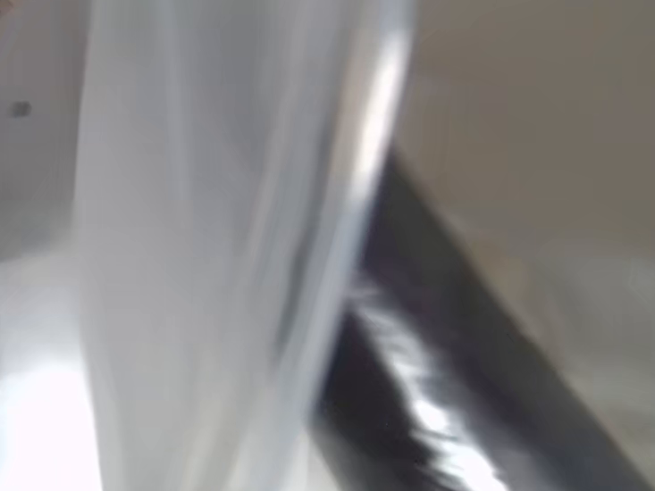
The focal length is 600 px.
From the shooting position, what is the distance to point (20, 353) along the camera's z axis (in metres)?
0.254

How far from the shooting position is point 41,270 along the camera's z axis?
0.874 ft

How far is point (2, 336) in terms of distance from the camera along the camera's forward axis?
251 mm

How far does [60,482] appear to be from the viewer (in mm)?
252

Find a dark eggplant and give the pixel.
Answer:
(514, 485)
